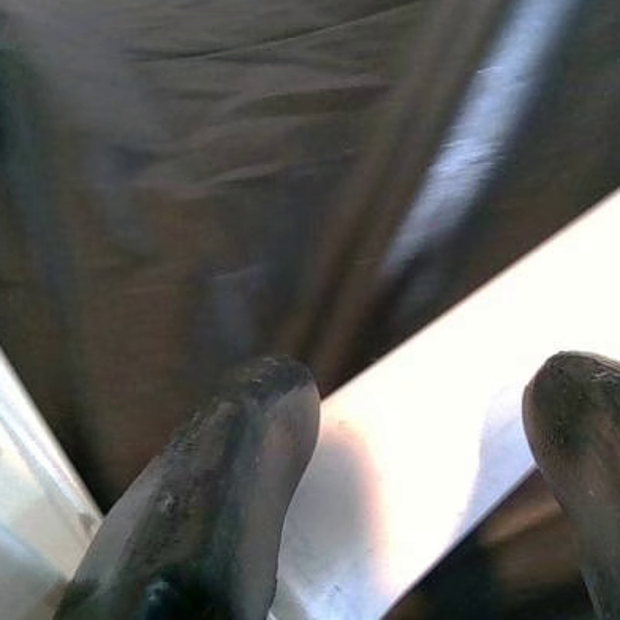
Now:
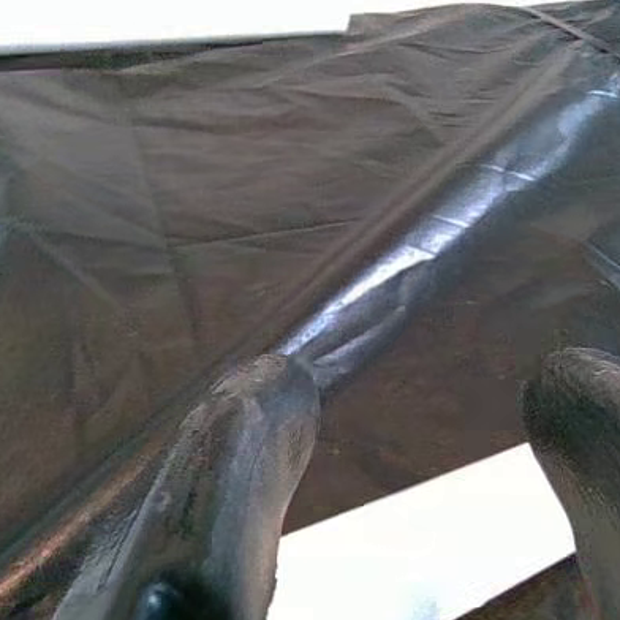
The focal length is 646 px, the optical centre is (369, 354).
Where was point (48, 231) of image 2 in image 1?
[34, 88]
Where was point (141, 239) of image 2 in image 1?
[138, 78]
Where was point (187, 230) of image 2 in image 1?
[186, 57]
